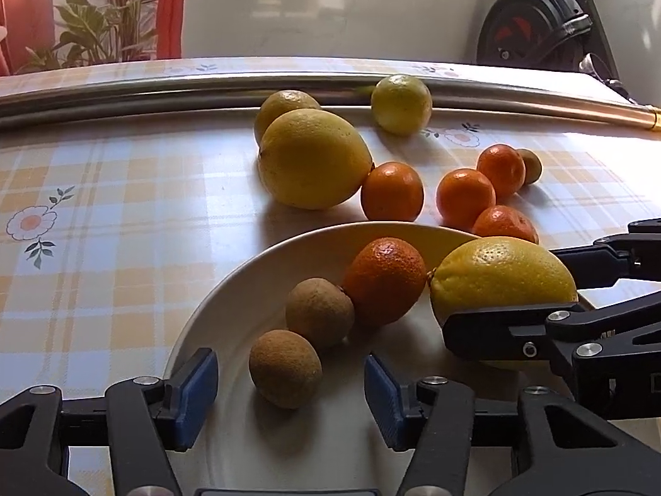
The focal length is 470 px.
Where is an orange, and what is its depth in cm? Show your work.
Position in the image: (386, 278)
Opposite edges: (354, 310), (415, 249)
Apparent span = √((415 − 354)² + (310 − 249)²) = 86 px
Physical span ≈ 3.6 cm
Depth = focal length × physical span / apparent span = 470 × 3.6 / 86 = 19.7 cm
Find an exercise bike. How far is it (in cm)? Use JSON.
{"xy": [544, 24], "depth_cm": 107.8}
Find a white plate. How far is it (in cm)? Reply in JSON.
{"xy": [253, 445], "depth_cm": 15.7}
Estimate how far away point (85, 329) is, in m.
0.194
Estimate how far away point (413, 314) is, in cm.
20.9
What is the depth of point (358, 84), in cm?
36.4
